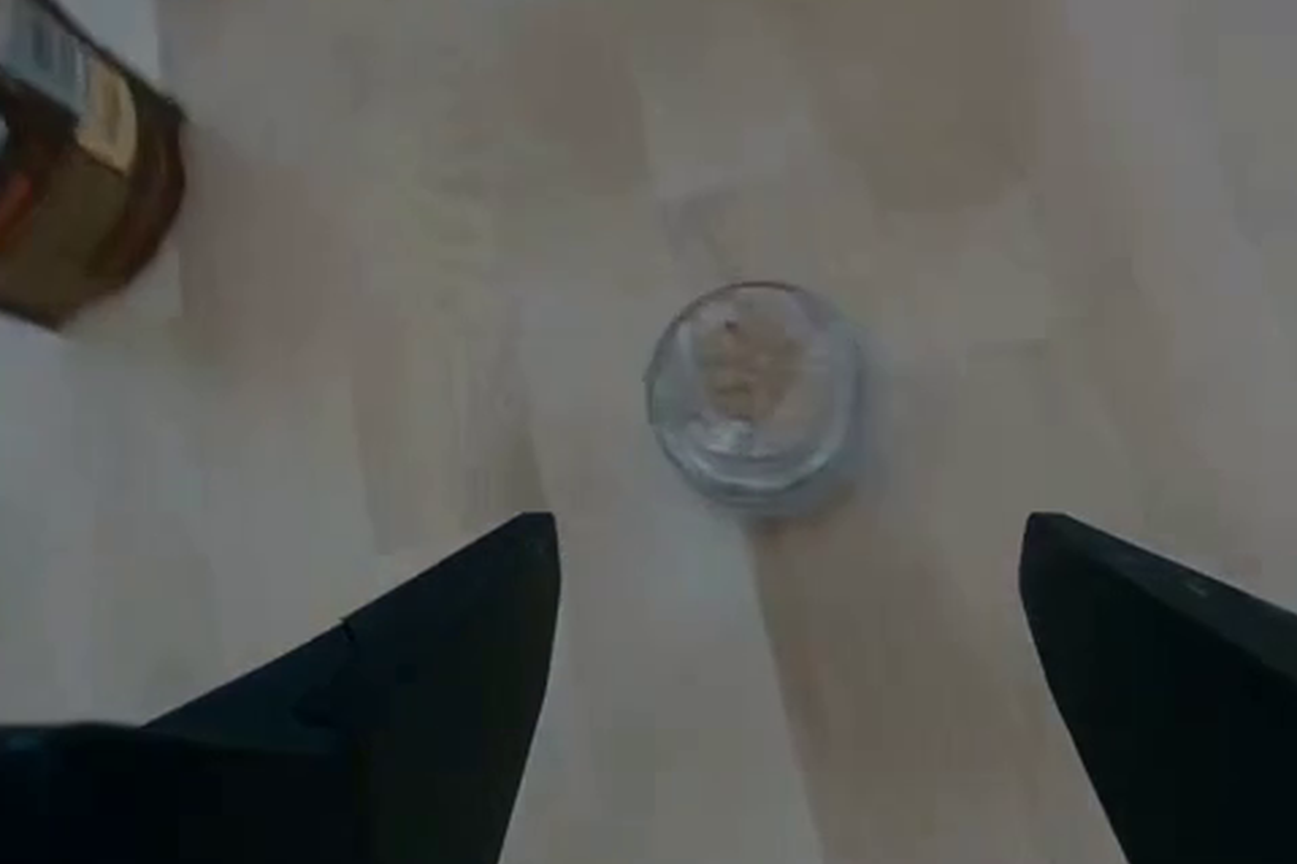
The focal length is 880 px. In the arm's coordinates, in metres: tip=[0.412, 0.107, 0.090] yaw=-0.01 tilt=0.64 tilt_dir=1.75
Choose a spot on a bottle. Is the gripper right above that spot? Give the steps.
Bottle: at (9, 177)
Where the gripper would land: (807, 586)
Offset right in the image: about -0.173 m
Offset up in the image: about 0.086 m
Image right, in the arm's axes = (cos(yaw), sin(yaw)) = (cos(-0.01), sin(-0.01)) = (1.000, -0.010)
Image up, in the arm's axes = (-sin(yaw), cos(yaw)) = (0.010, 1.000)
Move = offset right * image right + offset up * image up = -0.173 * (1.000, -0.010) + 0.086 * (0.010, 1.000) = (-0.172, 0.088) m
New position = tip + move = (0.412, 0.107) + (-0.172, 0.088) = (0.240, 0.195) m
Distance to move = sqrt((-0.172)^2 + 0.088^2) = 0.193 m
Lined up (within 0.02 m)? 0.193 >= 0.02, so no
